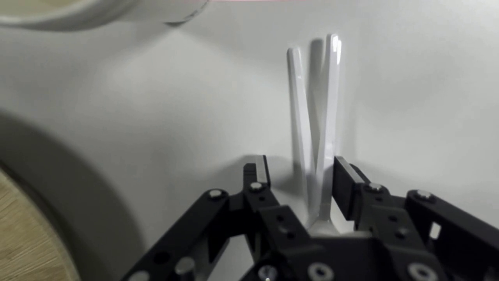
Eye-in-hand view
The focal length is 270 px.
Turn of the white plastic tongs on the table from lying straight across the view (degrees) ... 86 deg
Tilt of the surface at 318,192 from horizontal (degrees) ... 21 deg
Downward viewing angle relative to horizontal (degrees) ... 72 deg
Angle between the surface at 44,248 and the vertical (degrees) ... 87 deg
